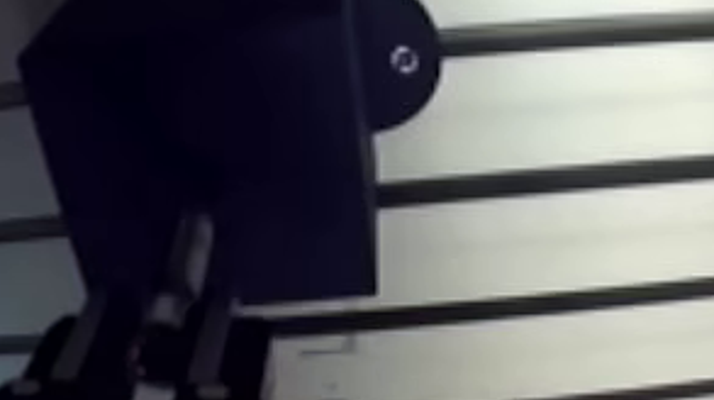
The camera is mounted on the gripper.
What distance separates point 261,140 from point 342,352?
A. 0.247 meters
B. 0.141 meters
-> B
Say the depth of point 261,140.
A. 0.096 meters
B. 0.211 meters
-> B
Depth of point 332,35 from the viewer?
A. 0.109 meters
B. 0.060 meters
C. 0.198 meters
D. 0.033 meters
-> C
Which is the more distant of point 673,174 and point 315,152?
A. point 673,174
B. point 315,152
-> A
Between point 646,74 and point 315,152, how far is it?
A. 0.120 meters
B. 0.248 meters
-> A
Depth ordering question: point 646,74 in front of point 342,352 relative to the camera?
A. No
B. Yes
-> B
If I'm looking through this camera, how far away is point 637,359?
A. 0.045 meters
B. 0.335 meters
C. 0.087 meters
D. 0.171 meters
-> B
